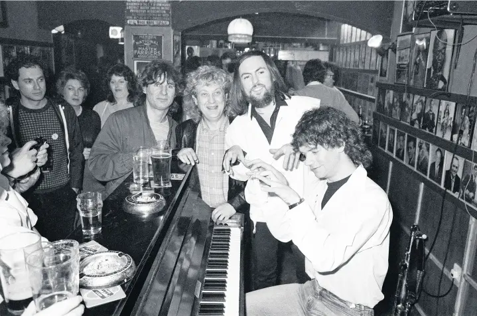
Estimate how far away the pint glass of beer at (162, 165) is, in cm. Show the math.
Edge pixels: (160, 144), (163, 187)
Actual size ≈ 24.5 cm
Size in the image = √((163 − 160)² + (187 − 144)²) = 43 px
Focal length ≈ 340 px
Distance = focal length × actual size ÷ size in the image = 340 × 24.5 ÷ 43 = 193.7 cm
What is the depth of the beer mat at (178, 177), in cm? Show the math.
Edge pixels: (170, 176), (184, 177)
Actual size ≈ 8.8 cm
Size in the image = √((184 − 170)² + (177 − 176)²) = 14 px
Distance = focal length × actual size ÷ size in the image = 340 × 8.8 ÷ 14 = 213.7 cm
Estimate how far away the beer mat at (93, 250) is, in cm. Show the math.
Edge pixels: (79, 258), (107, 248)
Actual size ≈ 10.8 cm
Size in the image = √((107 − 79)² + (258 − 248)²) = 30 px
Distance = focal length × actual size ÷ size in the image = 340 × 10.8 ÷ 30 = 122.4 cm
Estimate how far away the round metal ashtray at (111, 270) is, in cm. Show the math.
Edge pixels: (79, 274), (135, 265)
Actual size ≈ 19.0 cm
Size in the image = √((135 − 79)² + (274 − 265)²) = 57 px
Distance = focal length × actual size ÷ size in the image = 340 × 19.0 ÷ 57 = 113.3 cm
